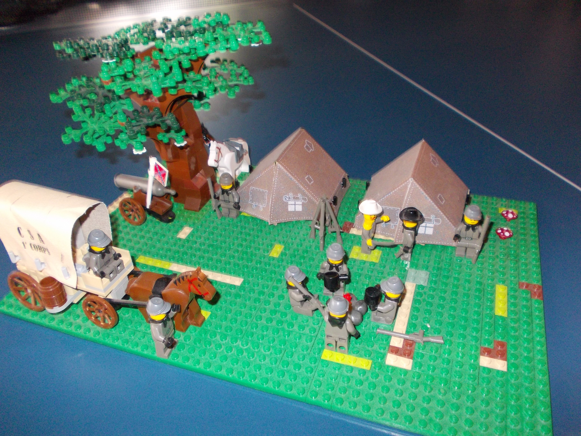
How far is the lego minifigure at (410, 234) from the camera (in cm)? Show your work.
Opposite edges: (415, 207), (397, 257)
Actual size ≈ 4.2 cm
Size in the image = √((415 - 397)² + (257 - 207)²) = 53 px
Focal length ≈ 470 px
Depth = focal length · actual size / size in the image = 470 · 4.2 / 53 = 37.2 cm
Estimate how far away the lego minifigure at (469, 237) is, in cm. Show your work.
Opposite edges: (476, 205), (456, 256)
Actual size ≈ 4.2 cm
Size in the image = √((476 - 456)² + (256 - 205)²) = 55 px
Depth = focal length · actual size / size in the image = 470 · 4.2 / 55 = 35.9 cm
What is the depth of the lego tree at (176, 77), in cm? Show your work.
Opposite edges: (50, 99), (253, 77)
Actual size ≈ 18.5 cm
Size in the image = √((253 - 50)² + (99 - 77)²) = 204 px
Depth = focal length · actual size / size in the image = 470 · 18.5 / 204 = 42.6 cm
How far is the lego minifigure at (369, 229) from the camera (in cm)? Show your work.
Opposite edges: (360, 202), (370, 253)
Actual size ≈ 4.1 cm
Size in the image = √((370 - 360)² + (253 - 202)²) = 52 px
Depth = focal length · actual size / size in the image = 470 · 4.1 / 52 = 37.1 cm
